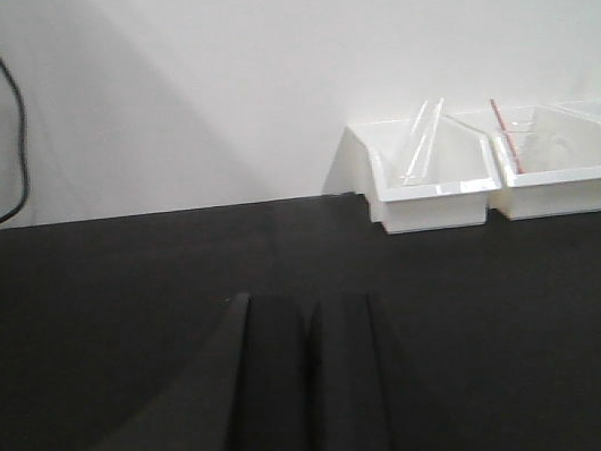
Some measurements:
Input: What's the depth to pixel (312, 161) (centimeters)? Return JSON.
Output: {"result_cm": 89.1}
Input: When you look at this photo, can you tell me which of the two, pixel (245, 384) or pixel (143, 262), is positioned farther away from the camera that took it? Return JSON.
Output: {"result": "pixel (143, 262)"}
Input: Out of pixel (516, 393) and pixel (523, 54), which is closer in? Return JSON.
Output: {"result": "pixel (516, 393)"}
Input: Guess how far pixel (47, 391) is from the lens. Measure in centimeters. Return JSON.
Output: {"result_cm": 46.7}
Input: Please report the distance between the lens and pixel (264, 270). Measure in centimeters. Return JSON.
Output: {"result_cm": 65.0}
